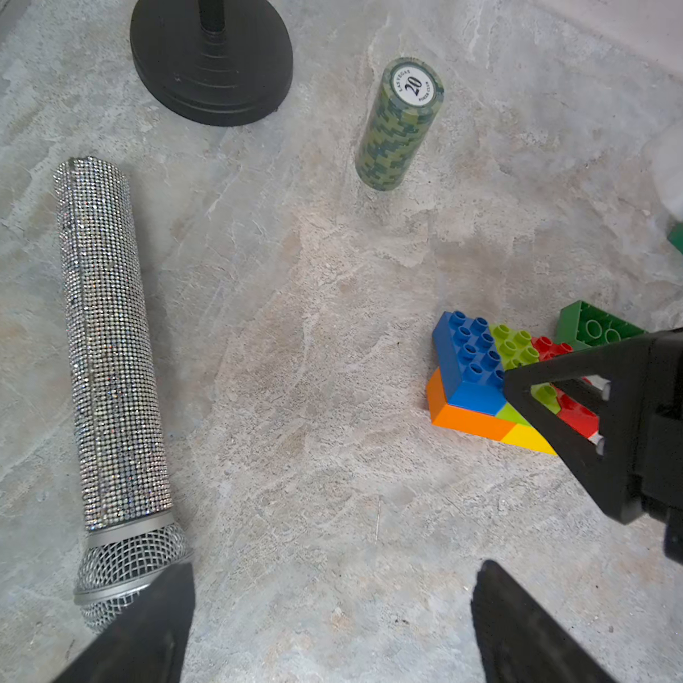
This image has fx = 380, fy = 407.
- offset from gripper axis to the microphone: Left by 11.0 centimeters, up by 0.4 centimeters.
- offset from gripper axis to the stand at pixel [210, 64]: Left by 8.5 centimeters, up by 13.8 centimeters.
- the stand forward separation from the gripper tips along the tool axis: 25.7 centimeters.
